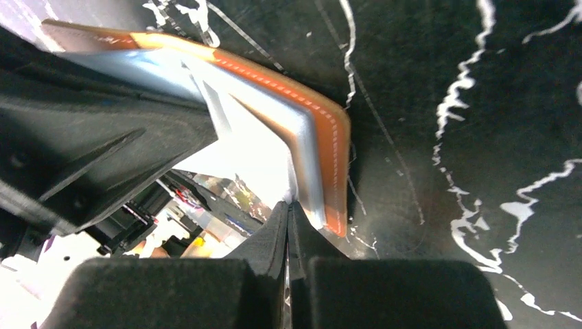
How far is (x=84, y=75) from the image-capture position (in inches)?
4.83

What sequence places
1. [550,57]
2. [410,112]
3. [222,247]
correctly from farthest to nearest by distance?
[222,247] > [410,112] > [550,57]

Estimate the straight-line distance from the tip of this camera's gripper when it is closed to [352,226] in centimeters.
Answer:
4.1

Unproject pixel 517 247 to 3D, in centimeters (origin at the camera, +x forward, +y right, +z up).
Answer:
(9.2, 7.1, -2.5)

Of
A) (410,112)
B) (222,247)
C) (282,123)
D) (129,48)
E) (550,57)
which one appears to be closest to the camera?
(550,57)

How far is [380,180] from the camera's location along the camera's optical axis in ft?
0.36

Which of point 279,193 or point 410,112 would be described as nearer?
point 410,112

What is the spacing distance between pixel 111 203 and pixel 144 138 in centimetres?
3.6

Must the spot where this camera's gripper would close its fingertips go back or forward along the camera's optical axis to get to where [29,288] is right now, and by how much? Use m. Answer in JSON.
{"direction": "forward", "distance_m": 0.199}

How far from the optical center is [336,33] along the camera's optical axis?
2.82 inches

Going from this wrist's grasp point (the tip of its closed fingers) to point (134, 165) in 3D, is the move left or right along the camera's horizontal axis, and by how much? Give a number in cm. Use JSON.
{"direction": "left", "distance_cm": 7.4}

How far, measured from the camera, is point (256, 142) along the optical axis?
0.424 feet

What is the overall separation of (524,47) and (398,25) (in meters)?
0.02

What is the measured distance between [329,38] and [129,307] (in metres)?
0.07

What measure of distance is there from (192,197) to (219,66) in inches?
15.55

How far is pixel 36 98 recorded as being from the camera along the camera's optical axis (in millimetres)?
104

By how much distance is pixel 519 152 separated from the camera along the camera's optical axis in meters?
0.07

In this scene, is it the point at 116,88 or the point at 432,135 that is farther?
the point at 116,88

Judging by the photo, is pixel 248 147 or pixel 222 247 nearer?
pixel 248 147

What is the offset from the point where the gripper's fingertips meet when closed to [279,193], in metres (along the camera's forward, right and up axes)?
(0.002, -0.004, 0.006)

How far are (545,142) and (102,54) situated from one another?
0.16 metres

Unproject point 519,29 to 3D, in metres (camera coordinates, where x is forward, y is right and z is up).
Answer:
(0.049, 0.038, 0.023)

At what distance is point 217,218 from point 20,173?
0.41m

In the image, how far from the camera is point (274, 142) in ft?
0.39

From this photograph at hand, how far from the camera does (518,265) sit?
99mm

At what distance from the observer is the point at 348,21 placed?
67 mm

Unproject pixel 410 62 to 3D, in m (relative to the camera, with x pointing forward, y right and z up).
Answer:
(0.066, 0.026, 0.023)
